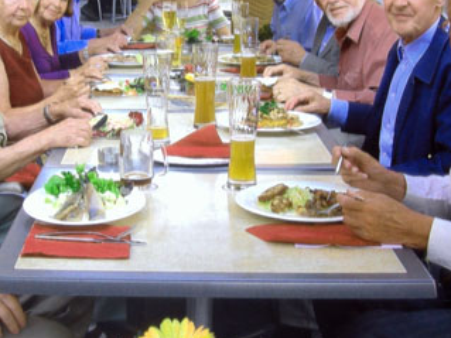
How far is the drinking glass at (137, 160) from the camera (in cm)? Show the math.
Endpoints: (137, 127), (137, 185)
Real span ~ 15.6 cm
Span in the image = 185 - 127 = 58 px
Focal length ~ 820 px
Depth = focal length * real span / span in the image = 820 * 15.6 / 58 = 220.6 cm
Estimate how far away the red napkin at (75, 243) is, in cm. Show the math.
Endpoints: (24, 240), (131, 242)
Real span ~ 22.4 cm
Span in the image = sqrt((131 - 24)**2 + (242 - 240)**2) = 107 px
Depth = focal length * real span / span in the image = 820 * 22.4 / 107 = 171.7 cm
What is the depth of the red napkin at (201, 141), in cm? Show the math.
Endpoints: (166, 147), (229, 148)
Real span ~ 20.0 cm
Span in the image = sqrt((229 - 166)**2 + (148 - 147)**2) = 63 px
Depth = focal length * real span / span in the image = 820 * 20.0 / 63 = 260.3 cm
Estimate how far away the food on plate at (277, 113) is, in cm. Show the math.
Endpoints: (258, 121), (298, 121)
Real span ~ 14.5 cm
Span in the image = 298 - 258 = 40 px
Depth = focal length * real span / span in the image = 820 * 14.5 / 40 = 297.2 cm
